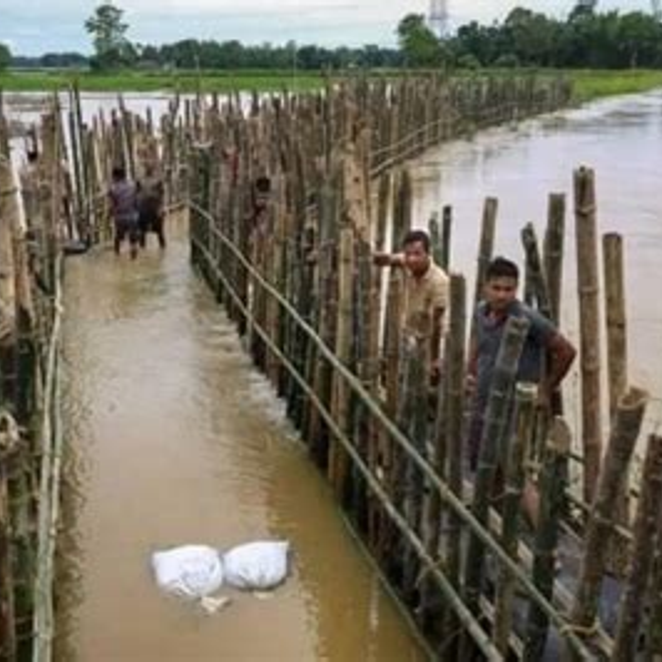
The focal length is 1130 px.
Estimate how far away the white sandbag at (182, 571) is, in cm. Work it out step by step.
Edge pixels: (153, 570), (223, 570)
Actual size ~ 34.4 cm
Size in pixels = 223 - 153 = 70 px
Depth = focal length * actual size / size in pixels = 1130 * 34.4 / 70 = 555.3 cm
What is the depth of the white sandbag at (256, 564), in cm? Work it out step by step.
Edge pixels: (222, 564), (289, 564)
Actual size ~ 33.3 cm
Size in pixels = 289 - 222 = 67 px
Depth = focal length * actual size / size in pixels = 1130 * 33.3 / 67 = 561.6 cm
